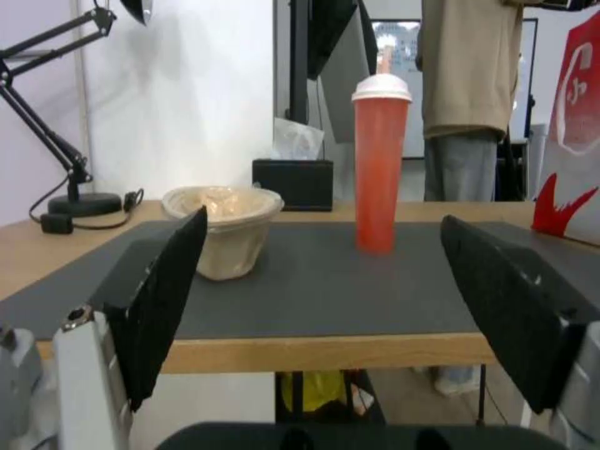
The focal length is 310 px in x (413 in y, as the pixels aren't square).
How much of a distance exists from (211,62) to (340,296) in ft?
2.335

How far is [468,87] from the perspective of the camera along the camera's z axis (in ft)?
3.805

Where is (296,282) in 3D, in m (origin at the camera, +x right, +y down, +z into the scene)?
(-0.001, 0.051, 0.370)

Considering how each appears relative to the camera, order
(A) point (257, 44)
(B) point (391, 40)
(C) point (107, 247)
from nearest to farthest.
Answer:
(C) point (107, 247), (A) point (257, 44), (B) point (391, 40)

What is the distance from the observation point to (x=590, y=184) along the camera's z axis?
1.554ft

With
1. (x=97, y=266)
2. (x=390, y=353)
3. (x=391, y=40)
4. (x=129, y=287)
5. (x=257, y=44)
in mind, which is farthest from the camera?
(x=391, y=40)

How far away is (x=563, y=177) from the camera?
519mm

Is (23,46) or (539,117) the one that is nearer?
(23,46)

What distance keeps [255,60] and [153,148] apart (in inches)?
13.75

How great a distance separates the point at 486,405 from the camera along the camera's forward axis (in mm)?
1378

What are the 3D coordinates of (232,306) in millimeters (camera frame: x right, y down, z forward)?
(-68, 62, 317)

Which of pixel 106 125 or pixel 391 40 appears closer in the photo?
pixel 106 125

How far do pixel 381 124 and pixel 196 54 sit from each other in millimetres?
633

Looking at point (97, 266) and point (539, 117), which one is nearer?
point (97, 266)

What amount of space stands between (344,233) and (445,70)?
0.929 metres

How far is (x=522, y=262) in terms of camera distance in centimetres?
8.8

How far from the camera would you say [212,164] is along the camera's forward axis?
2.899ft

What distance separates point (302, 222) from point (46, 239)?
0.452 metres

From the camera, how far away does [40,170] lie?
82.7cm

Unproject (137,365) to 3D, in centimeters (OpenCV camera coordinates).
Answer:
(-4.4, 2.9, 8.3)

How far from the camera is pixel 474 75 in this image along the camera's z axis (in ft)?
3.764

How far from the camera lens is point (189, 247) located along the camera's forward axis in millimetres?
113

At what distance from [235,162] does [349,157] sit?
88.05 inches
